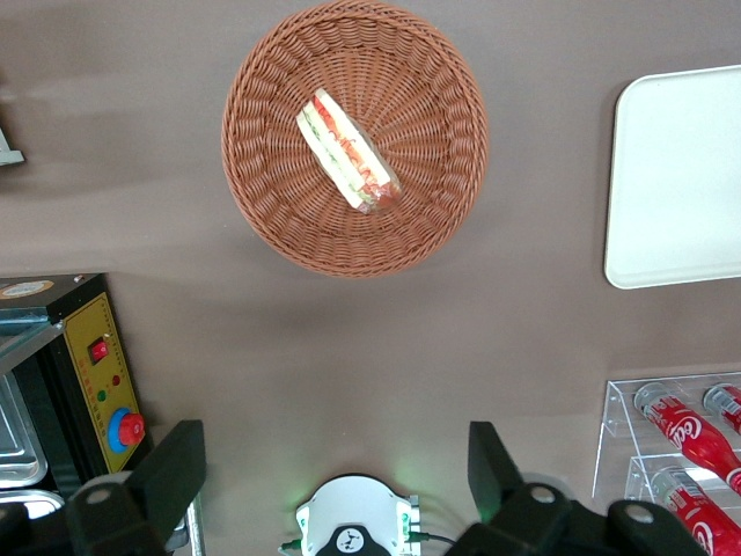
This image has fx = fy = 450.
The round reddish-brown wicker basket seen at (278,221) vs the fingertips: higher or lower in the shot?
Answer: Higher.
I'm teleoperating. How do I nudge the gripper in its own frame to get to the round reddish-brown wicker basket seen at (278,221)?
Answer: Left by 10.0 centimetres, up by 6.3 centimetres and forward by 39.3 centimetres.
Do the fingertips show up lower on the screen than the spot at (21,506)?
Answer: No.
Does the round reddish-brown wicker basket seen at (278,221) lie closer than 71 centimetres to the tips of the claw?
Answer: Yes.
